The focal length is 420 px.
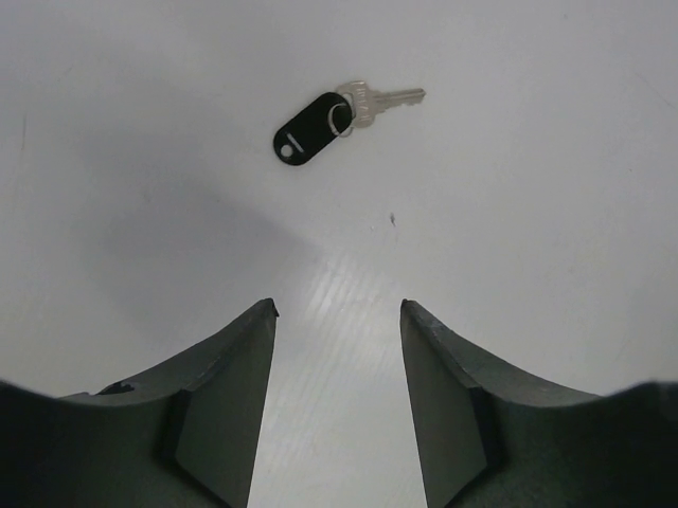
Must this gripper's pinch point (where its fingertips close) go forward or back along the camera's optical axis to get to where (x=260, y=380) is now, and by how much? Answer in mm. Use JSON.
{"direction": "back", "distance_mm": 26}

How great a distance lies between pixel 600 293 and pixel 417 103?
0.181 meters

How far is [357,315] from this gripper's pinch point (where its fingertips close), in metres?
0.086

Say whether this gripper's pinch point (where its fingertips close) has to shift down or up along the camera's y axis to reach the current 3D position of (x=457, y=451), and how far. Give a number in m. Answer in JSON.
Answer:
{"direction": "down", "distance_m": 0.019}

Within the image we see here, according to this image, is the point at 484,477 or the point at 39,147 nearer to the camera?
the point at 484,477

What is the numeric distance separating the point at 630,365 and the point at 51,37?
0.396 m

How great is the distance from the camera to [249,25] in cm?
20.4

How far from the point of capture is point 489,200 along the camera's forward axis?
25.1 cm

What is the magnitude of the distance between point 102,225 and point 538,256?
249mm

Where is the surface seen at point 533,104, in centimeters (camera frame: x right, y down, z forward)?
(11.9, -9.7, 25.4)

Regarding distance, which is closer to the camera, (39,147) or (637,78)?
(39,147)

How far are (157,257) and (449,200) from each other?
16.2cm

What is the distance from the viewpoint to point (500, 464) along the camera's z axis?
0.195 feet

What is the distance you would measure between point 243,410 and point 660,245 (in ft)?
1.054

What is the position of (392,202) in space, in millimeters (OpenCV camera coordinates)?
(29, -32, 233)

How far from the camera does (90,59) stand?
0.612 feet

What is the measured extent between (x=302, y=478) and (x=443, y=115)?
221 millimetres

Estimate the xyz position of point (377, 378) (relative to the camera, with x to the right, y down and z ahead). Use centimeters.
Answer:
(2.1, 6.8, 24.0)

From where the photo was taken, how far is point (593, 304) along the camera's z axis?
28.1 cm

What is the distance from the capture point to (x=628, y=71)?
0.273 meters

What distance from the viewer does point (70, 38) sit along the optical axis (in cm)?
18.4

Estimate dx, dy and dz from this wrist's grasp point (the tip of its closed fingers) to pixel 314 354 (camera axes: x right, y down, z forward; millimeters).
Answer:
(-13, 34, 79)

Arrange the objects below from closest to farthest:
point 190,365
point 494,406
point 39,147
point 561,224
point 494,406 → point 190,365 → point 39,147 → point 561,224

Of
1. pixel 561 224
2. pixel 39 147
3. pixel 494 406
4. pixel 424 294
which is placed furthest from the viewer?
pixel 561 224

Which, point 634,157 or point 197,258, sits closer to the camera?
point 197,258

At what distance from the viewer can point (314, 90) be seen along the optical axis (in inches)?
8.48

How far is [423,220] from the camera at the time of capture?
240mm
